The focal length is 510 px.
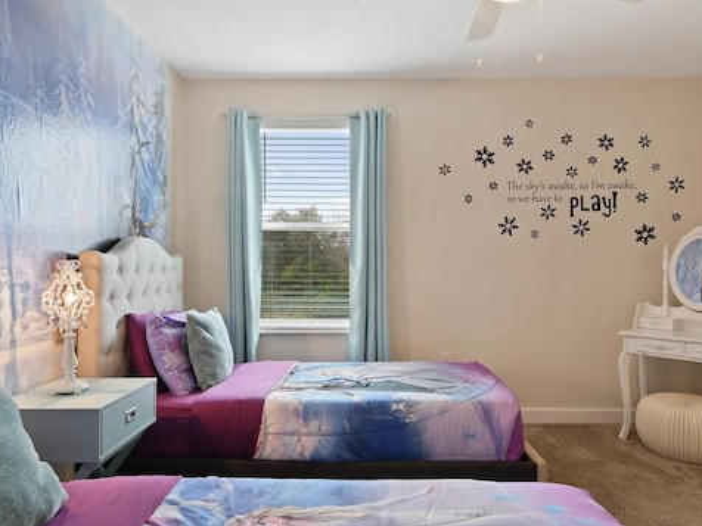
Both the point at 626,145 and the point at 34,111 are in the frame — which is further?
the point at 626,145

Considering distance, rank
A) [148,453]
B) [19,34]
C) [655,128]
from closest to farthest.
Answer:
[19,34] → [148,453] → [655,128]

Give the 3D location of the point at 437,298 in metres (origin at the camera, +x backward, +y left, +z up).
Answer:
(-3.76, -0.64, -0.26)

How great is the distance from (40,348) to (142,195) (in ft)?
4.06

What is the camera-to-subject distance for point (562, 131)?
145 inches

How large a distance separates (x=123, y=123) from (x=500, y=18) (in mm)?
2170

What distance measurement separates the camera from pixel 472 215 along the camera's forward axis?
3.73m

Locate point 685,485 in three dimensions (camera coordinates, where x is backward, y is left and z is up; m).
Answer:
(-2.68, -1.78, -1.18)

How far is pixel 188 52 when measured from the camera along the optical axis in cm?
327

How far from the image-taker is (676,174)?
12.0 ft

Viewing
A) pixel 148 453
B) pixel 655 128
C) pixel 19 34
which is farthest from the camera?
pixel 655 128

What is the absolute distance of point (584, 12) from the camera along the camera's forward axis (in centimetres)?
266

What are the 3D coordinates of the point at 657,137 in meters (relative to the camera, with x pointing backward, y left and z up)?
(-3.65, -2.25, 0.92)

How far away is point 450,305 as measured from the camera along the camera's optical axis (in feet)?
12.3

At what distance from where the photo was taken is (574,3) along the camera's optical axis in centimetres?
257

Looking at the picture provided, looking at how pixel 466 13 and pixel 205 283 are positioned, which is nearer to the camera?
pixel 466 13

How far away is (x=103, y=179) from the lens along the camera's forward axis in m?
2.68

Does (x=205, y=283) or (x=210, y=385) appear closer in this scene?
(x=210, y=385)

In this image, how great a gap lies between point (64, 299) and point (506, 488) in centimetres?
179

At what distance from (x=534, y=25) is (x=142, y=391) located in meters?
2.76

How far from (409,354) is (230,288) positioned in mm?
1388

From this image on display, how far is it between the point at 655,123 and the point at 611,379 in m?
1.91

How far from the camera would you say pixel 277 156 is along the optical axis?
388cm
